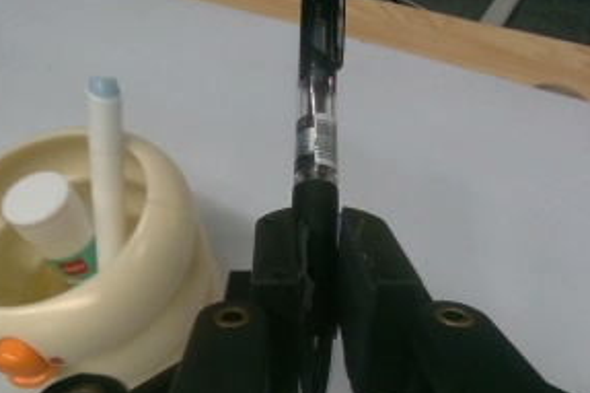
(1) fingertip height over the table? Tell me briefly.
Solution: The tool tip's height over the table is 12.5 centimetres.
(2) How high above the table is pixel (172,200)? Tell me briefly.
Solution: Relative to the table, the height of pixel (172,200) is 9.4 centimetres.
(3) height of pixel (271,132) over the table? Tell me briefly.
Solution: Measured up from the table, pixel (271,132) is at 0.0 centimetres.
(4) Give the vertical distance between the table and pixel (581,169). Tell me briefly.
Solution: Pixel (581,169) is 0.0 centimetres above the table.
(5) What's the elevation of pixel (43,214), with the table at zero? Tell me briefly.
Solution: Measured up from the table, pixel (43,214) is at 9.9 centimetres.
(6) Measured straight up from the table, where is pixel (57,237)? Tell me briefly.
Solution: Measured up from the table, pixel (57,237) is at 8.8 centimetres.
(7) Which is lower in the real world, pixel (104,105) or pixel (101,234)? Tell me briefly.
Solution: Of pixel (104,105) and pixel (101,234), pixel (101,234) is lower.
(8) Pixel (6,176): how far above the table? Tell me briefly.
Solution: Measured up from the table, pixel (6,176) is at 9.1 centimetres.
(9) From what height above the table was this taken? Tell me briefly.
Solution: The lens's height over the table is 22.2 centimetres.
